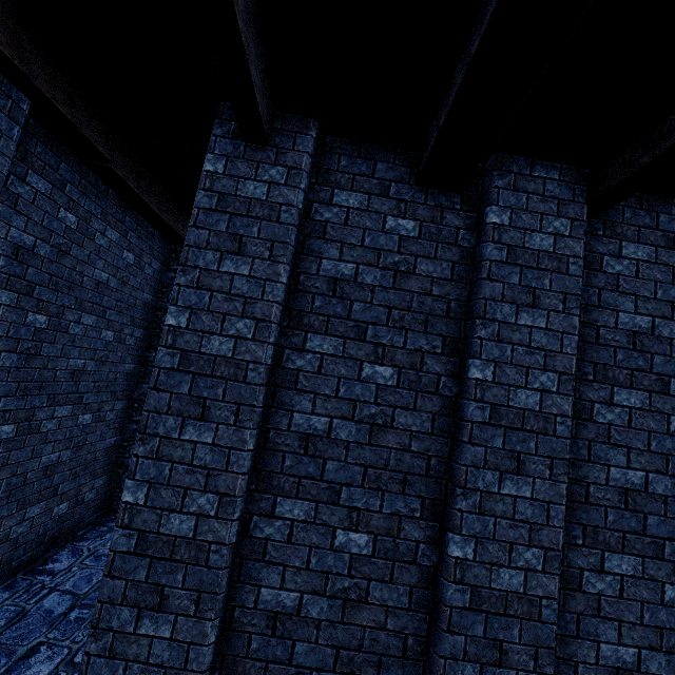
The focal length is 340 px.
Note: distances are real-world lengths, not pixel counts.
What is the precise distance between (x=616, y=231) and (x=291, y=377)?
3.63 m

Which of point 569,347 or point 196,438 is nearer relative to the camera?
point 196,438

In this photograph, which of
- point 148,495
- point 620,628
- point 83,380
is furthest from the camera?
point 83,380

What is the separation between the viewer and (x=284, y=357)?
10.4 ft

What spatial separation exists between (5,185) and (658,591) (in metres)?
7.88

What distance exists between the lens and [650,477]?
316 centimetres

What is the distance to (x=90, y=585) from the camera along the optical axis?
4.96 metres

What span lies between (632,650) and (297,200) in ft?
16.4

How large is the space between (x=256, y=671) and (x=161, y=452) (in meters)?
1.99

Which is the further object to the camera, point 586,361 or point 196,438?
point 586,361

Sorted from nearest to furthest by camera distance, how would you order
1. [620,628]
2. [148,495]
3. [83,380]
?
1. [148,495]
2. [620,628]
3. [83,380]

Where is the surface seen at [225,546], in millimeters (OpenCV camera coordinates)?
(-918, 1712, 2760)

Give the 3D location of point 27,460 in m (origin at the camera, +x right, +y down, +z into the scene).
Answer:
(-4.46, 1.77, 4.86)

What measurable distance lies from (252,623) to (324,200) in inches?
153

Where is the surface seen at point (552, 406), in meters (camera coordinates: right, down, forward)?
(1.92, 0.62, 3.02)

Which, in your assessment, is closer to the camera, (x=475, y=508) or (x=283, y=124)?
(x=475, y=508)

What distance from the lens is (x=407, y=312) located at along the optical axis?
329 cm

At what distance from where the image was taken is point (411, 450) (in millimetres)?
3113

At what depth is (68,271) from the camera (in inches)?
196

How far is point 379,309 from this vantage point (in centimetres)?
328

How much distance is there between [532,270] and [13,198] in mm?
5825

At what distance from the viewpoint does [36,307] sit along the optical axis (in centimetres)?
456

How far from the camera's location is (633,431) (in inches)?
127
